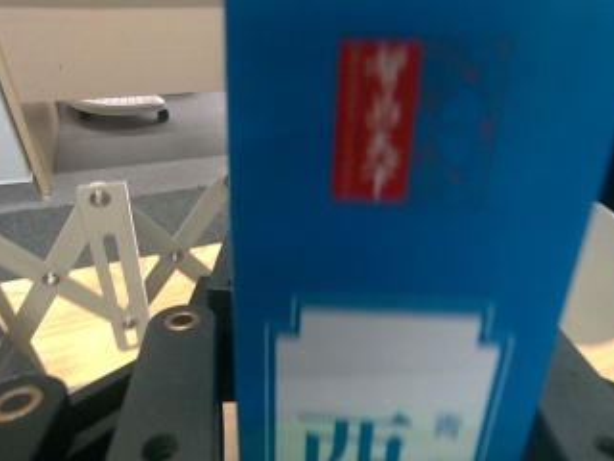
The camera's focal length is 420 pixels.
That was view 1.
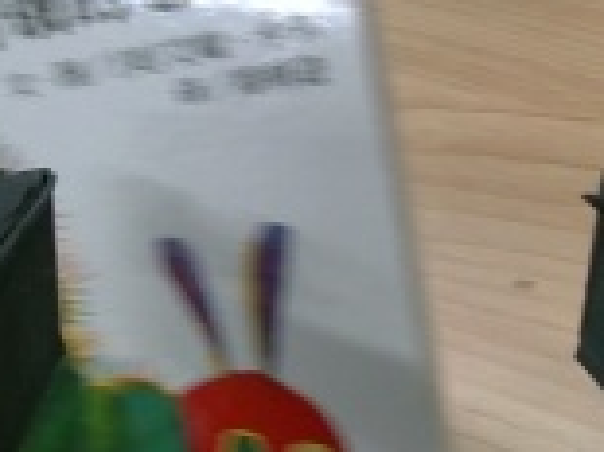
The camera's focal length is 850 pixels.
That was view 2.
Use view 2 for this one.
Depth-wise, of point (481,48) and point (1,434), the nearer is point (1,434).
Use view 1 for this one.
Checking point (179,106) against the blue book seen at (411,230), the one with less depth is the blue book seen at (411,230).
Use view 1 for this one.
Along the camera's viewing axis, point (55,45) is 1125mm out.
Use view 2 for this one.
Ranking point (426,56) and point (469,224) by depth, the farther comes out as point (426,56).
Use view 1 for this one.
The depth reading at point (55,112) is 1722mm.
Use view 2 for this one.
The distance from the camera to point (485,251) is 187mm.
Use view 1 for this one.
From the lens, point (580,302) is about 217mm away.
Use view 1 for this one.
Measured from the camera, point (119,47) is 1193mm away.
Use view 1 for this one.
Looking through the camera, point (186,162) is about 1647mm away.
